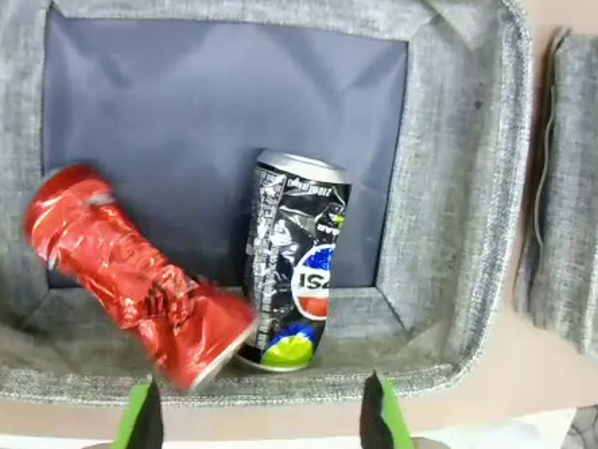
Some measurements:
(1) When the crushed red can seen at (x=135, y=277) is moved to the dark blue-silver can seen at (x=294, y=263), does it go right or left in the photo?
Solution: Right
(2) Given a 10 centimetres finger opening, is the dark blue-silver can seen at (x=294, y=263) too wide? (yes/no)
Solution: No
